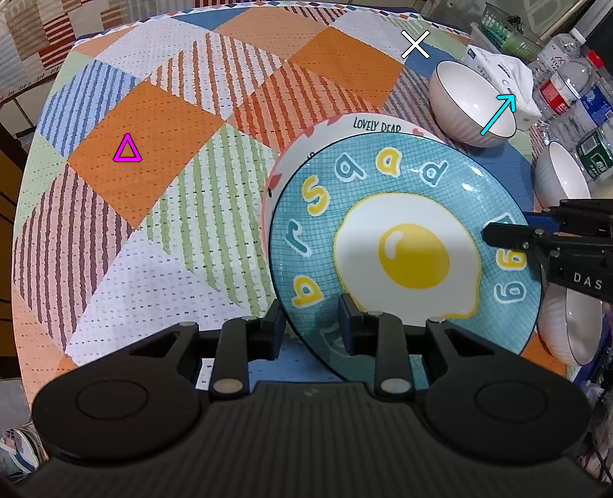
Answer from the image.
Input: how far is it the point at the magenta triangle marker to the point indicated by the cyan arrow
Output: About 48.7 centimetres.
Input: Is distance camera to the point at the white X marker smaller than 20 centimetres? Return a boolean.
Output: False
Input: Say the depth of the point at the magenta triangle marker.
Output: About 21.6 centimetres.
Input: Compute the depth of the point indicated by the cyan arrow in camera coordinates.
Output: About 30.0 centimetres.
